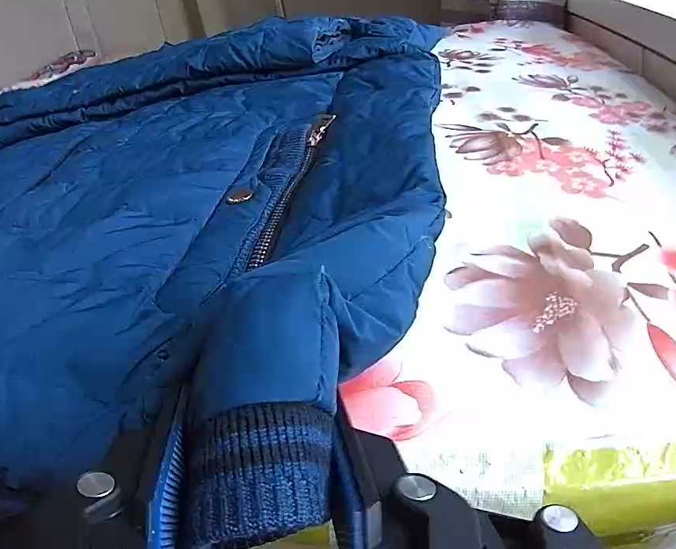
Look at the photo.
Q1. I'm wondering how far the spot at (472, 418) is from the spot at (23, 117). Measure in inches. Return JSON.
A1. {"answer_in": 19.9}

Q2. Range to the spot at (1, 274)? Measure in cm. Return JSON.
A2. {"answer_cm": 19.9}

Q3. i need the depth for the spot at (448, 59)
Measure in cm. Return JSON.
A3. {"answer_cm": 45.0}

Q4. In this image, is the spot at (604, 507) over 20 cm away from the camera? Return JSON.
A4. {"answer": false}

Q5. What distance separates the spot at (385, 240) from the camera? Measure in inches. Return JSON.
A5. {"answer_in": 6.5}

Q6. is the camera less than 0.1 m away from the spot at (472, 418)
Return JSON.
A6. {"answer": false}

